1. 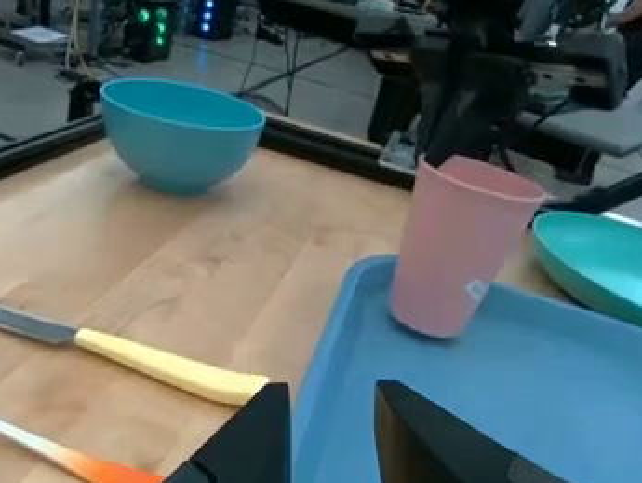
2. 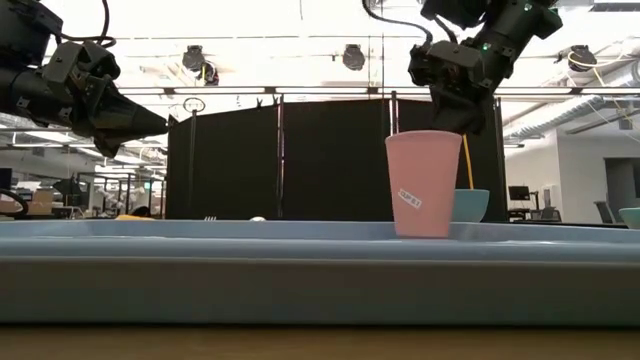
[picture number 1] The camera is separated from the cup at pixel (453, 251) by 38.2 centimeters.
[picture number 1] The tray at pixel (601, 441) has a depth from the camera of 36.9 centimeters.
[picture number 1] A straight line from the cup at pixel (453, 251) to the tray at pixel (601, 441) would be 14.8 centimeters long.
